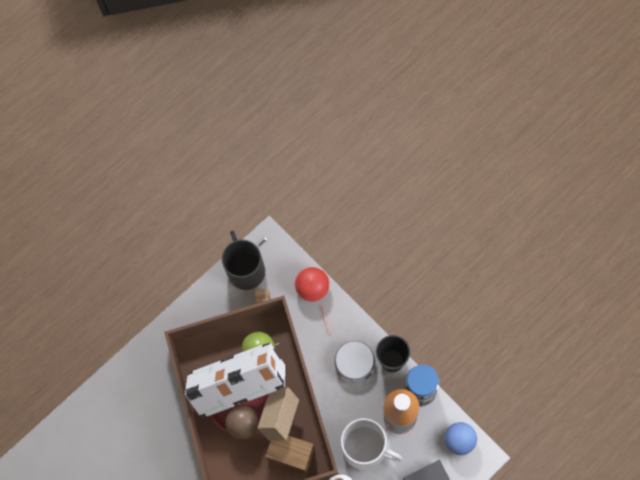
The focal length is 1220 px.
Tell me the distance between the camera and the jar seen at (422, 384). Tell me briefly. The camera is 240 centimetres from the jar seen at (422, 384).
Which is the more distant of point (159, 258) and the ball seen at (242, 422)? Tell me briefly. Point (159, 258) is more distant.
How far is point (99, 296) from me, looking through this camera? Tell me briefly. Roughly 343 centimetres.
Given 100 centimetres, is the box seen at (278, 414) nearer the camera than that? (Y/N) N
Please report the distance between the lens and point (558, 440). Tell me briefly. Around 326 centimetres.
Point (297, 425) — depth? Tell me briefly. About 251 centimetres.
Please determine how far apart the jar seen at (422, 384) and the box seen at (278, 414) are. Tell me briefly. Just about 29 centimetres.
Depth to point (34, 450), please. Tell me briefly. Its depth is about 253 centimetres.
